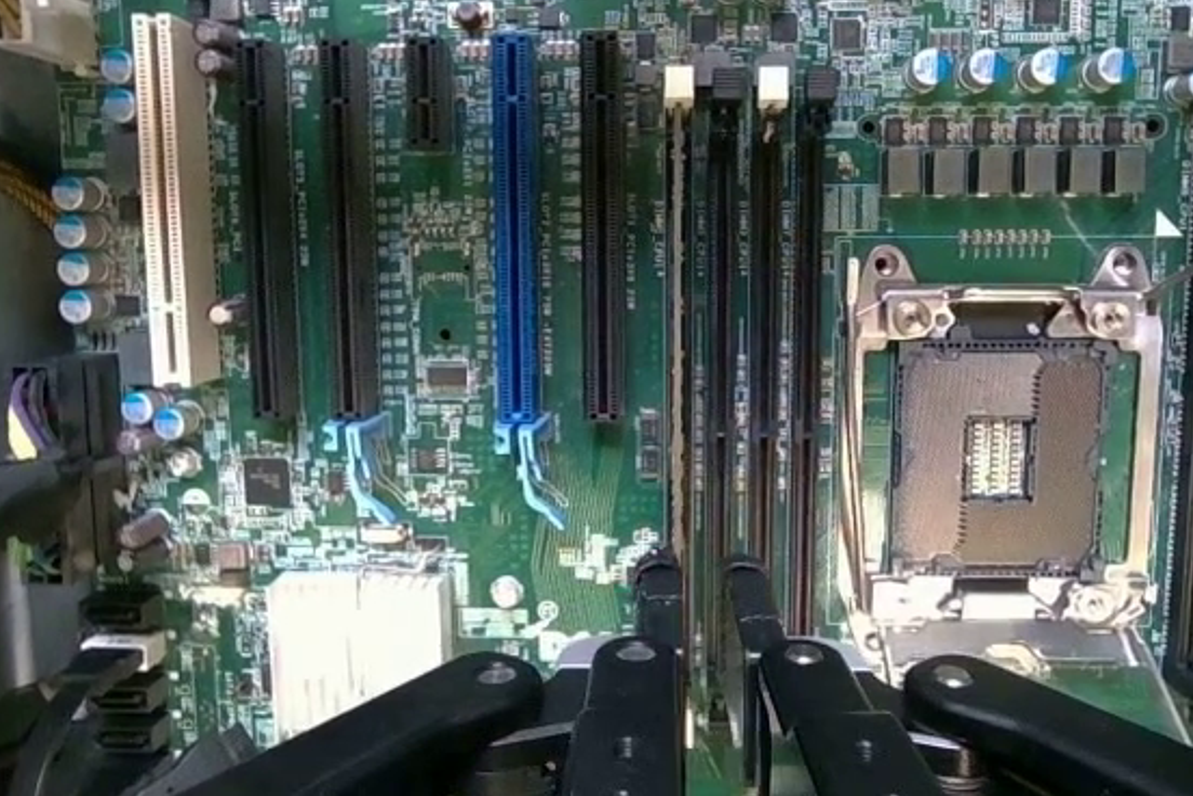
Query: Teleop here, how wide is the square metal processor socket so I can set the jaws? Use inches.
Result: 1.9
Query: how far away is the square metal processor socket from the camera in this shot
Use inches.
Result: 8.1
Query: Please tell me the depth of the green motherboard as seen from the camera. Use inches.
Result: 8.2
